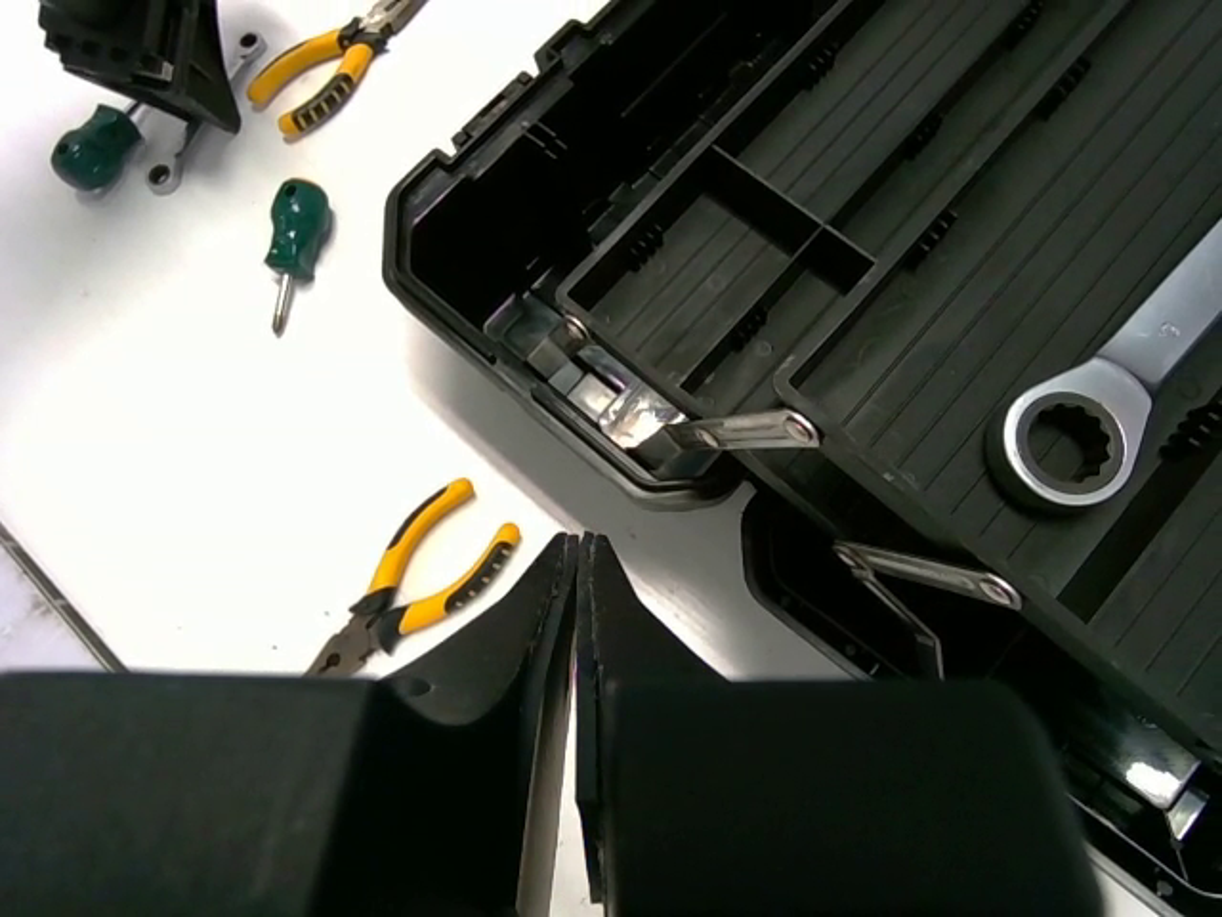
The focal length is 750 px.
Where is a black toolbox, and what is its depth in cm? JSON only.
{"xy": [863, 218], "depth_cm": 29.3}
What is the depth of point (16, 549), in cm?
45.1
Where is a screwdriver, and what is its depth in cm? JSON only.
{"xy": [298, 209], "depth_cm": 46.4}
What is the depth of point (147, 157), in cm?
52.2
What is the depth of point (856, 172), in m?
0.302
